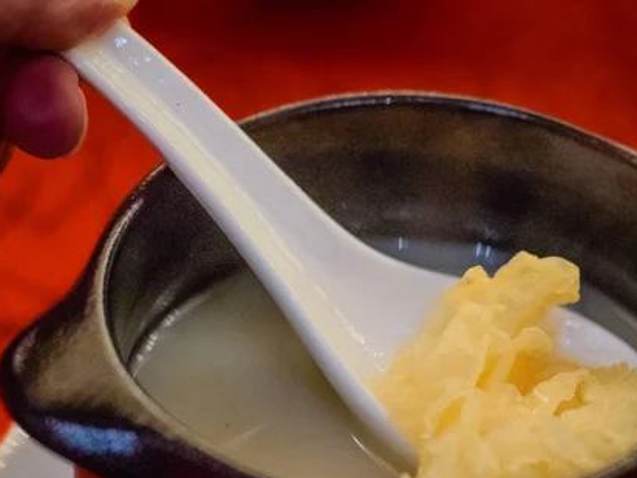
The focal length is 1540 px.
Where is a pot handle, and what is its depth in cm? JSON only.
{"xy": [82, 395], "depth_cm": 23.5}
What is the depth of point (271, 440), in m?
0.291
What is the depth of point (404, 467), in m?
0.284
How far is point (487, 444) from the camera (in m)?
0.256
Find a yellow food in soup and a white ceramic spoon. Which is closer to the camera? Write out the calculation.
Yellow food in soup: at (512, 392), depth ≈ 27.6 cm
White ceramic spoon: at (272, 228), depth ≈ 30.5 cm
Comparison: 27.6 < 30.5
Closer to the camera: yellow food in soup
